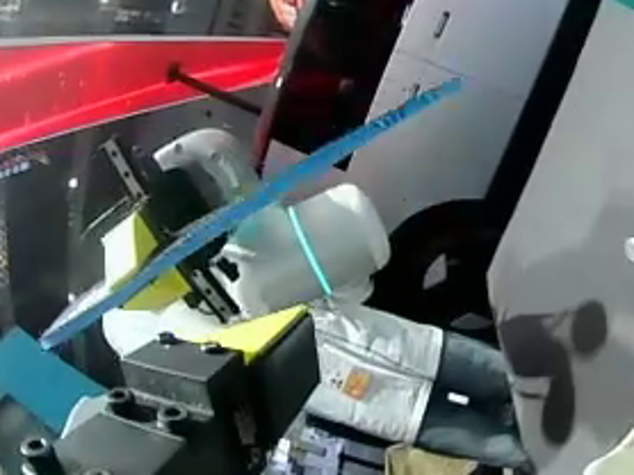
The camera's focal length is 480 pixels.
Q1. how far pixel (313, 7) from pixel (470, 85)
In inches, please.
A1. Roughly 39.3 inches in a straight line.

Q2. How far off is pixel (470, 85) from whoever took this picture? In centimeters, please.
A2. It's about 242.3 centimeters away.

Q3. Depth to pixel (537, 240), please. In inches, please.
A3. About 31.3 inches from the camera.

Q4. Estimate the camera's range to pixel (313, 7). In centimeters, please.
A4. 251.2 centimeters.

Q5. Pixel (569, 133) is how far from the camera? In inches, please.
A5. I'd say 30.5 inches.

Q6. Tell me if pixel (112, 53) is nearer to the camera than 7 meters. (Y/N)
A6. Y

